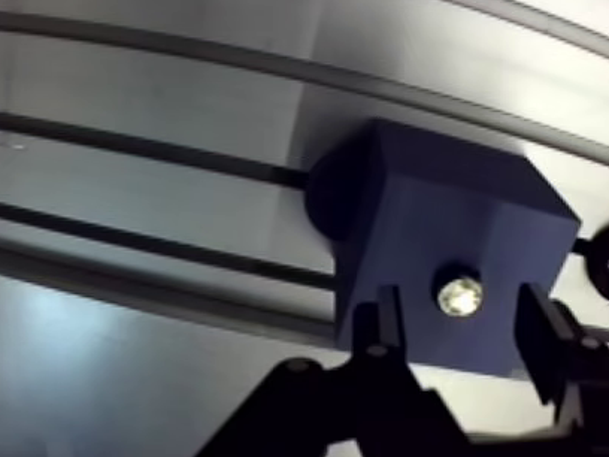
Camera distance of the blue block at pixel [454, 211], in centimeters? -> 19.0 cm
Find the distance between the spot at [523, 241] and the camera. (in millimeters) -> 194 mm
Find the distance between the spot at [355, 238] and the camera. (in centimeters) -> 22.6 cm
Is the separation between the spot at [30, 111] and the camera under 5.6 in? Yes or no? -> no
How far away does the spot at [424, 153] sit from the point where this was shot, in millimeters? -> 216 mm
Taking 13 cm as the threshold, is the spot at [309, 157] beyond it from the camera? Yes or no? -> yes
